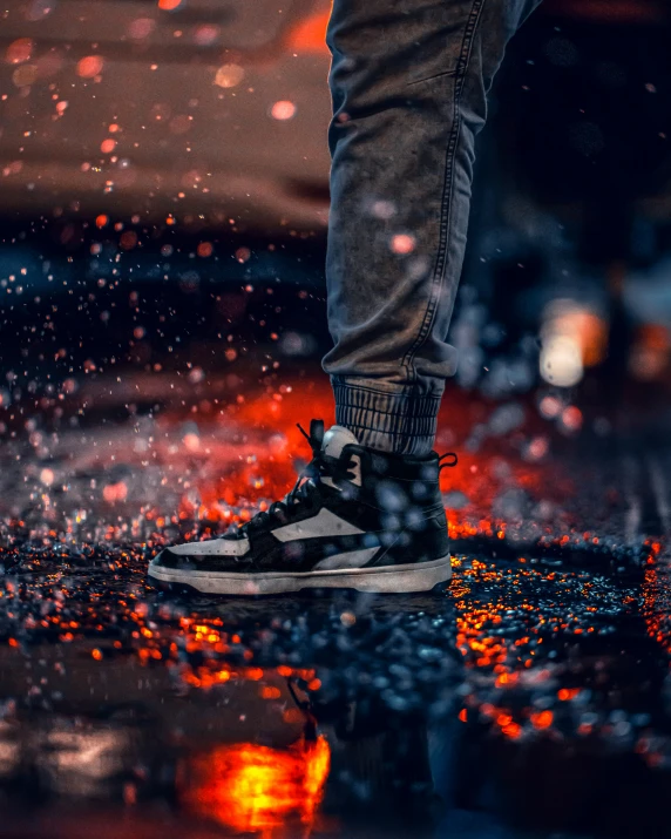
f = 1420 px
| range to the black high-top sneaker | 1.4 m |
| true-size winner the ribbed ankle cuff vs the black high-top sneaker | the black high-top sneaker |
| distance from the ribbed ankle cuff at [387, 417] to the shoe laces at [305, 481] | 0.1 m |
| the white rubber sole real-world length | 0.3 m |
